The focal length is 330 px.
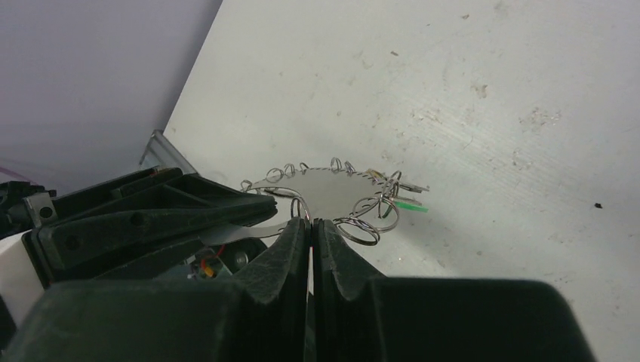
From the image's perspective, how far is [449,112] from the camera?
397 mm

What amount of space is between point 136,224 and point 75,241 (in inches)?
1.18

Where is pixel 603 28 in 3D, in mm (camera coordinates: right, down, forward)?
(286, -152, 324)

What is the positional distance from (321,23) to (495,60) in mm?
261

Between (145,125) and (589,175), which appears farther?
(145,125)

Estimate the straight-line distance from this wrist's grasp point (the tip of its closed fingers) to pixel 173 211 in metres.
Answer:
0.10

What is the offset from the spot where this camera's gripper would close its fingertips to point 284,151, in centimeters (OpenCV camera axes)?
(-5.1, -6.4, 37.8)

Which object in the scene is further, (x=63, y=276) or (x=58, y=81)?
(x=58, y=81)

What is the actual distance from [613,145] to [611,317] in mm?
163

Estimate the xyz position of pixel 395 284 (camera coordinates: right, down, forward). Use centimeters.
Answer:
(0.8, 1.1, 3.3)

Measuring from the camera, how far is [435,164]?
0.40 meters

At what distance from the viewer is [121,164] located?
2.302 ft

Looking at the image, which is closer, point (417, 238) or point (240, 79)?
point (417, 238)

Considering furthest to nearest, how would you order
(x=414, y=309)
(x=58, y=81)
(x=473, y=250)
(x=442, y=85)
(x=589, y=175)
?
(x=58, y=81) > (x=442, y=85) > (x=473, y=250) > (x=589, y=175) > (x=414, y=309)

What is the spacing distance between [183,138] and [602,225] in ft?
2.20

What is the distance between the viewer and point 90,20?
20.56 inches

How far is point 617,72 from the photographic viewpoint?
0.32 metres

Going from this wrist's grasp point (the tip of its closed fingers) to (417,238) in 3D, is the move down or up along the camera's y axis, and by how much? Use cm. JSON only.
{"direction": "down", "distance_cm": 5.4}

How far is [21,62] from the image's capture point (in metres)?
0.49

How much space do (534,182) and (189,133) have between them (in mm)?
588

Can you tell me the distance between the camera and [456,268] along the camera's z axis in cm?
38.0

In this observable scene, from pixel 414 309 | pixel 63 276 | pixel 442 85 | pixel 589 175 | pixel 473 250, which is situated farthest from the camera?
pixel 442 85

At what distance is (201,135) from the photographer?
0.64 m

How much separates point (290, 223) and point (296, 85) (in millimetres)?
431

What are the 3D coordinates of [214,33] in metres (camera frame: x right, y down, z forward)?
(-0.202, -0.289, 0.640)

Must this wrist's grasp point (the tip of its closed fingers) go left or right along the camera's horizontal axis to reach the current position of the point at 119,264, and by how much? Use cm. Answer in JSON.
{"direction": "left", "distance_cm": 11.0}

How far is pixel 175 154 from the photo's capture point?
674mm
